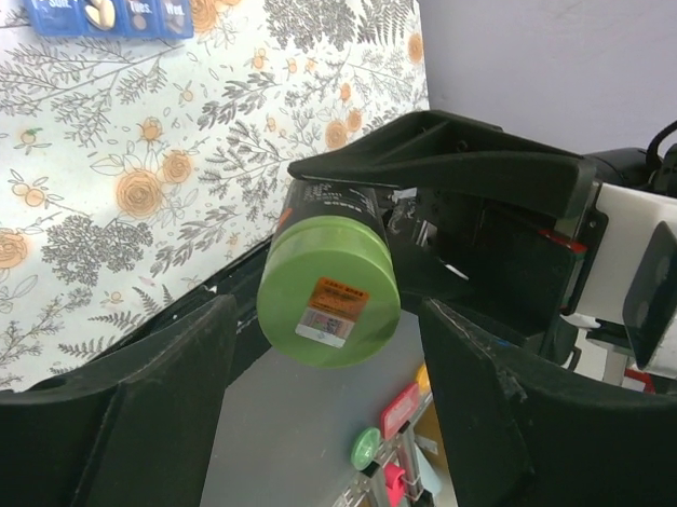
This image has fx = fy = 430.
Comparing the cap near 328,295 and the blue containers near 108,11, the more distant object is the blue containers.
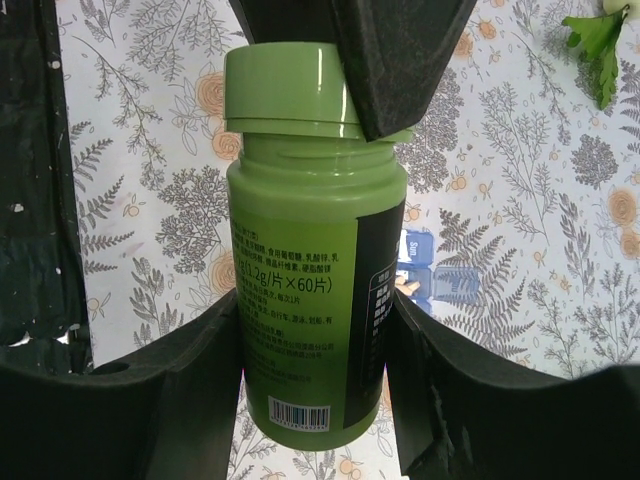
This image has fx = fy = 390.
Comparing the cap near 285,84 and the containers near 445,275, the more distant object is the containers.
